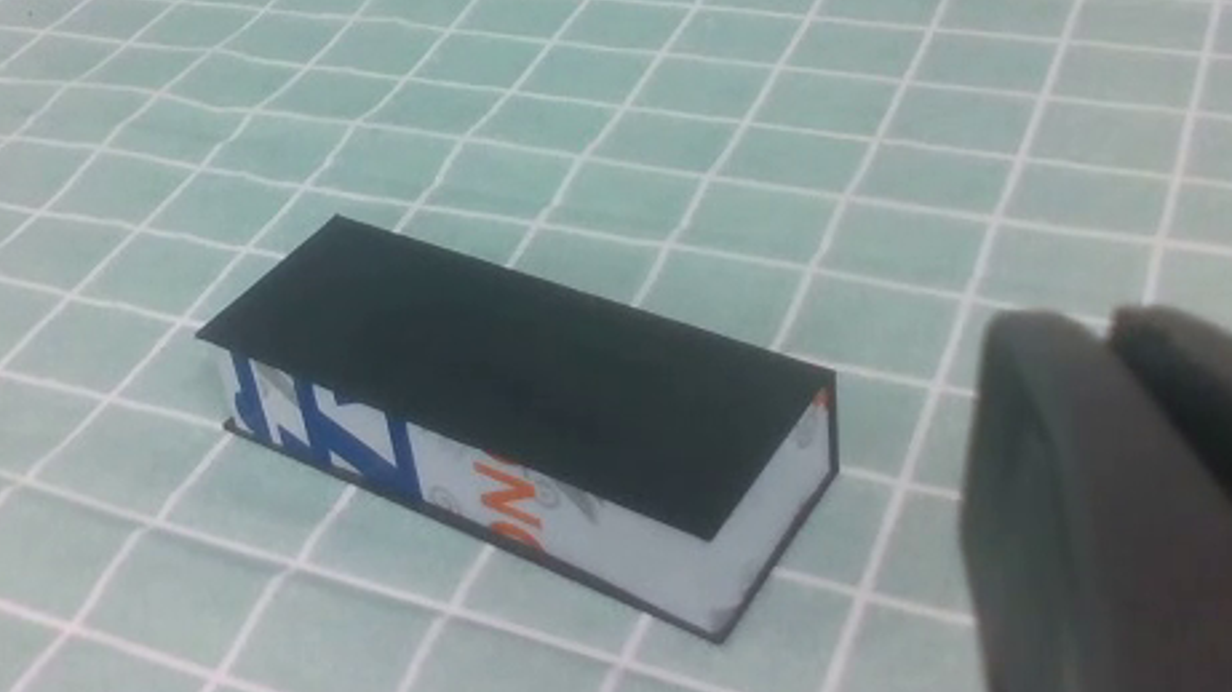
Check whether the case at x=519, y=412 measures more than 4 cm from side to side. yes
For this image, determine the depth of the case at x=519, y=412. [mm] 423 mm
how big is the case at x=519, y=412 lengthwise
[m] 0.173 m
